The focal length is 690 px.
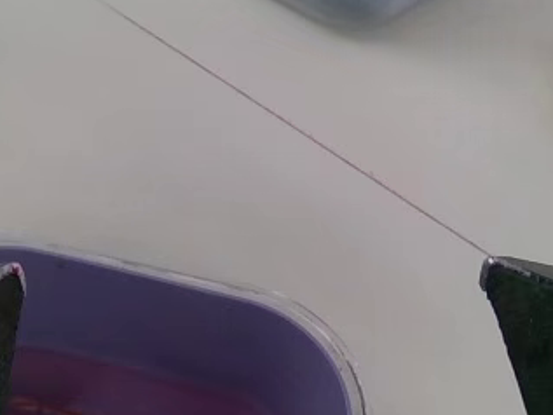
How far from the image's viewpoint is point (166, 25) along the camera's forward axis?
0.44 metres

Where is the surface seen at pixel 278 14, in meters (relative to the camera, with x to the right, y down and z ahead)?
(0.000, -0.132, 0.473)

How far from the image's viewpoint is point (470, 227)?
35.9 centimetres

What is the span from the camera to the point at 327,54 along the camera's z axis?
44.8 centimetres

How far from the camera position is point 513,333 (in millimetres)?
97

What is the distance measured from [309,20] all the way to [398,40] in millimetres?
61

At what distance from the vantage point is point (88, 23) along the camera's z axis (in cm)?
42.9

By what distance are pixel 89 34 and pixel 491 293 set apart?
1.222 ft

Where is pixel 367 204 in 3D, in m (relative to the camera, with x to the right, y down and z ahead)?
(0.046, -0.001, 0.359)

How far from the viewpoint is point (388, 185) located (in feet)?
1.22

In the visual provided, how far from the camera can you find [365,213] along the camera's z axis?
0.35 m

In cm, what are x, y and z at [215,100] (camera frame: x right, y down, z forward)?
(-3.6, -6.3, 39.7)

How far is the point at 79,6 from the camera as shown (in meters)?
0.44

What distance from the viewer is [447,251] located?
34.3 cm

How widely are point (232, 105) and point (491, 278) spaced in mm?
307
